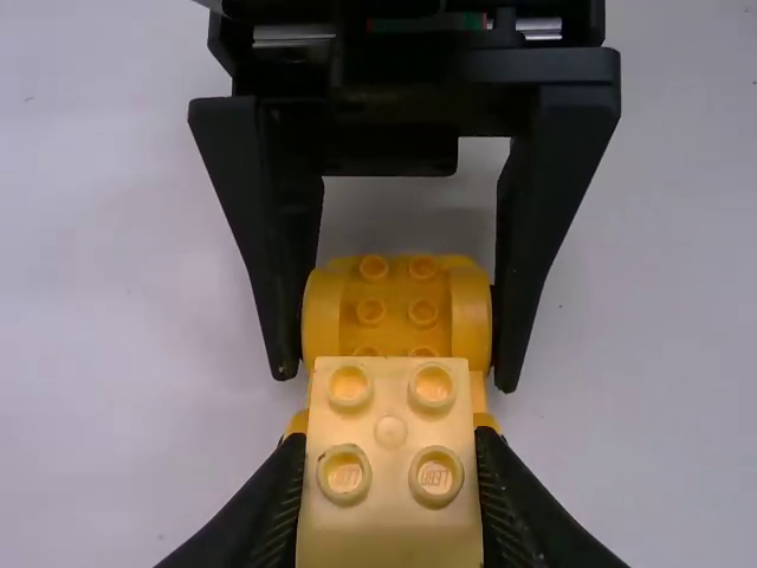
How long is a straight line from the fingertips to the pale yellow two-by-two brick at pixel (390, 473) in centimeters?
Approximately 1.4 cm
